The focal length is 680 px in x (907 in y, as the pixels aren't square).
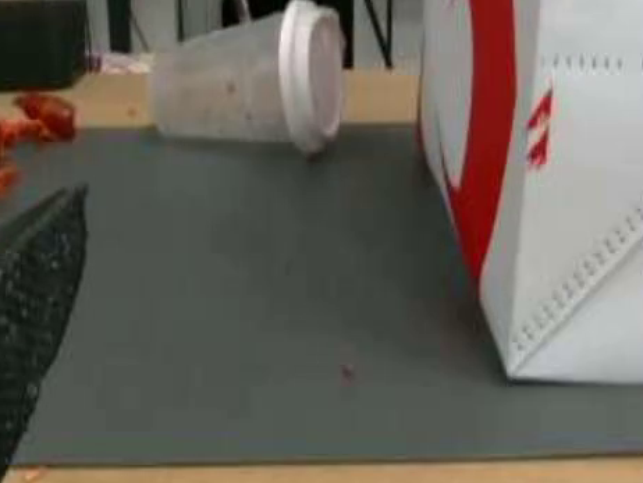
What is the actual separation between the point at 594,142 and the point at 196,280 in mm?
197

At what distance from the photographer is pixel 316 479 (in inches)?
8.35

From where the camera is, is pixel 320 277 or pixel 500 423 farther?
pixel 320 277

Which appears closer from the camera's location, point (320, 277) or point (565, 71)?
point (565, 71)

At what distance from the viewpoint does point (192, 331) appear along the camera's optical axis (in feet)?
0.976

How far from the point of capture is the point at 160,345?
288mm

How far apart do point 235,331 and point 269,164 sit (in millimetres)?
225

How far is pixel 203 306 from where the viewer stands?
1.045 ft

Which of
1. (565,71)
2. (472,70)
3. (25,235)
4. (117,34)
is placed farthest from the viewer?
(117,34)

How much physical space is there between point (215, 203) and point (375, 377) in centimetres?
20.8

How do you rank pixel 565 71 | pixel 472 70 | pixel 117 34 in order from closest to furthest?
1. pixel 565 71
2. pixel 472 70
3. pixel 117 34

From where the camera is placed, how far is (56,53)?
28.93 inches

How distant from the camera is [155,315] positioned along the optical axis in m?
0.311

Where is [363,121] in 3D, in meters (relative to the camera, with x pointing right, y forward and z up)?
(0.038, 0.613, 0.082)

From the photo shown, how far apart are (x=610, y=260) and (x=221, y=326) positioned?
0.161 meters

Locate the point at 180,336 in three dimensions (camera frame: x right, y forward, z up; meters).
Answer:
(-0.062, 0.295, -0.031)

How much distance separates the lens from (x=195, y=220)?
417 millimetres

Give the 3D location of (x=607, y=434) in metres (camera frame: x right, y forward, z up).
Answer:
(0.093, 0.224, -0.047)

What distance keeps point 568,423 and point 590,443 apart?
0.011m

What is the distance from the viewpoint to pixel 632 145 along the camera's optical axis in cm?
23.1

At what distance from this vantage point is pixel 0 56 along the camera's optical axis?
2.386 ft

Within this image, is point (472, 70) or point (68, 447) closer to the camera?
point (68, 447)

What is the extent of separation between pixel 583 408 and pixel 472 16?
0.129 meters
